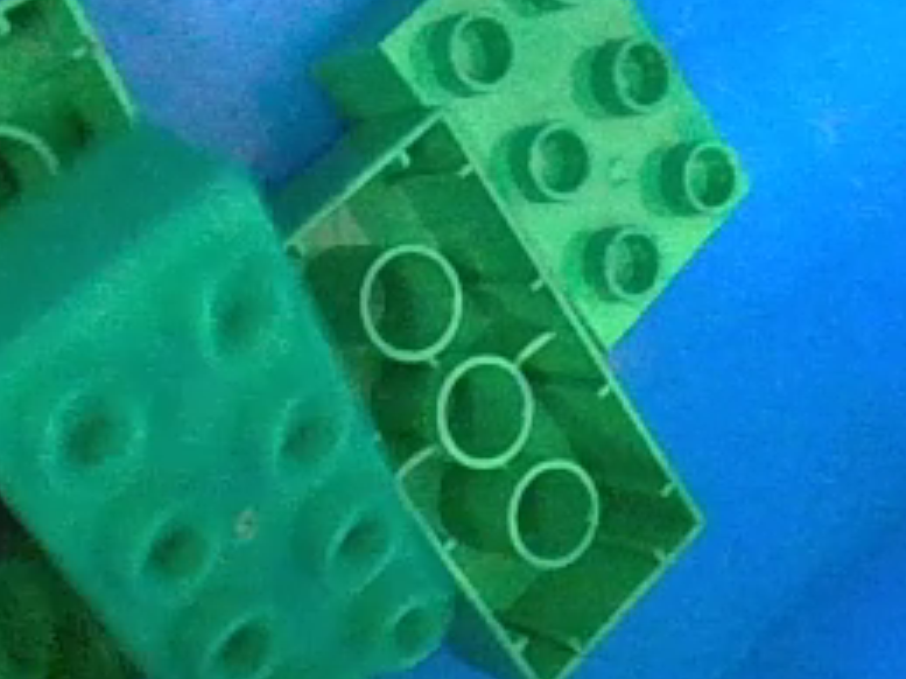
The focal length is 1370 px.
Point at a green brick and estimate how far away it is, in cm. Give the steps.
Pixel: (533, 477)
Edges: (322, 168), (608, 629)
Apparent size = sqrt((608 - 322)^2 + (629 - 168)^2) = 543 px
Physical size ≈ 6.5 cm
Depth = focal length * physical size / apparent size = 1370 * 6.5 / 543 = 16.4 cm
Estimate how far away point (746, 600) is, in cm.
20.6
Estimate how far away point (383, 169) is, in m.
0.156
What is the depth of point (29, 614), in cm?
13.4
